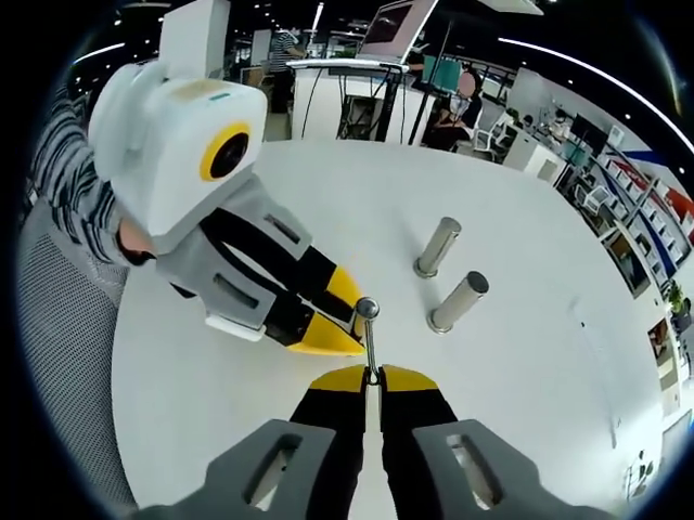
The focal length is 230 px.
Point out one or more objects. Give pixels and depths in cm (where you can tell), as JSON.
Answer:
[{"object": "cotter pin", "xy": [372, 349]}, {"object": "metal pin", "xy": [368, 309], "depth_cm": 11.8}]

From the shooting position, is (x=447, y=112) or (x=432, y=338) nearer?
(x=432, y=338)

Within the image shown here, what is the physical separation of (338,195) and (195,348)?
0.237 m

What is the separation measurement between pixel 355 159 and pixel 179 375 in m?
0.380

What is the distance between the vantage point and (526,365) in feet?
0.577

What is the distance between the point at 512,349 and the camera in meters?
0.187

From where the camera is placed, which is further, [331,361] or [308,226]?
[308,226]

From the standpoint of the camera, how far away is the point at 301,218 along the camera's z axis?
247 mm

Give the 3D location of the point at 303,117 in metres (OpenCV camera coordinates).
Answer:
(-0.482, -1.223, 1.576)

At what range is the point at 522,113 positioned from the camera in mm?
3222

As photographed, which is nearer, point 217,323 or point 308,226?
point 217,323

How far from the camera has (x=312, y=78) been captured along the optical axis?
4.300 feet

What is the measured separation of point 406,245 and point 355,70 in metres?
0.411

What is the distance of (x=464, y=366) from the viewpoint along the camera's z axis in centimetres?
17.0

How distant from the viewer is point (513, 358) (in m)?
0.180

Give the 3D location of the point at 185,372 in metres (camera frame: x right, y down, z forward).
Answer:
(-0.135, 0.082, 0.123)

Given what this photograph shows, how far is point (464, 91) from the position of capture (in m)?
1.307

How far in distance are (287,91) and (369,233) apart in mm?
3422
